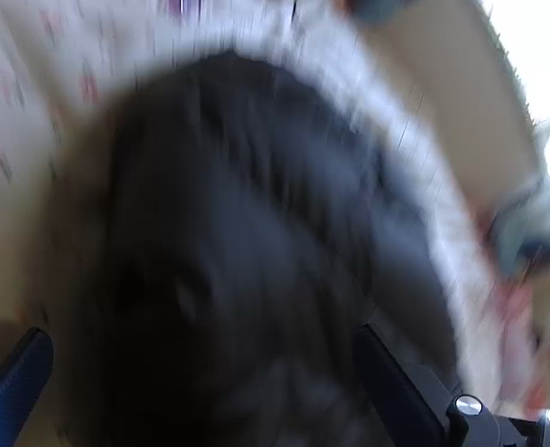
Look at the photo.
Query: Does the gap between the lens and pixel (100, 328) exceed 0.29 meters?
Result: nope
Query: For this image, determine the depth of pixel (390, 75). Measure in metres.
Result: 0.943 meters
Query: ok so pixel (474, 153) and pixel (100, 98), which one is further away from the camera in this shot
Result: pixel (474, 153)
